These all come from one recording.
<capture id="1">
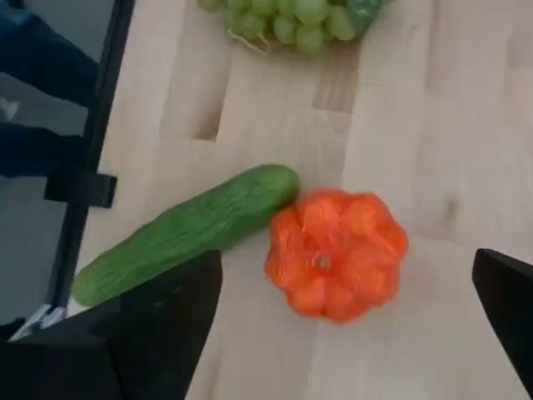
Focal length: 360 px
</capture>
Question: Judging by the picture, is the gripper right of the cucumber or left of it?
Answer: right

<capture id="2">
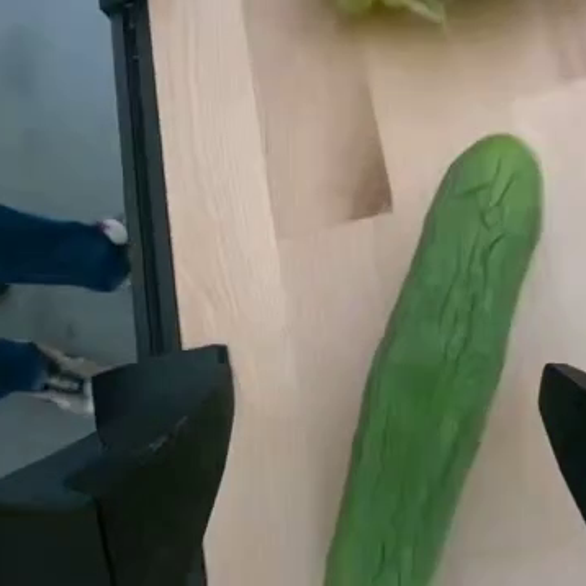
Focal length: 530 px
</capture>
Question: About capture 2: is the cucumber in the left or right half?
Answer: right

